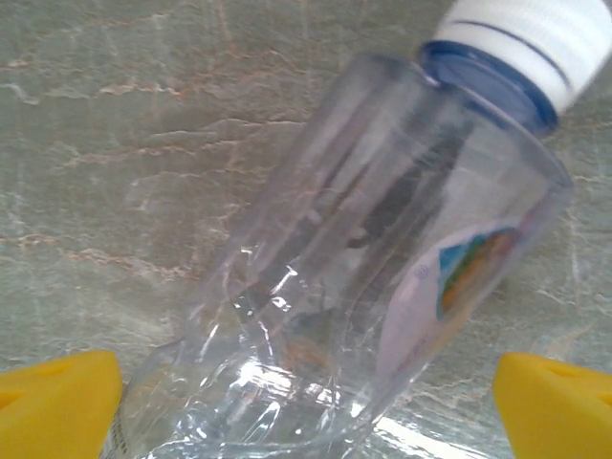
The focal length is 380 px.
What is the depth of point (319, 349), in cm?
12.0
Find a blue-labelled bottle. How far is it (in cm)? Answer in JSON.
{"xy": [417, 185], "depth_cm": 11.0}
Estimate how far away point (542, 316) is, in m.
0.113
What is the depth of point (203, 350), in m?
0.129
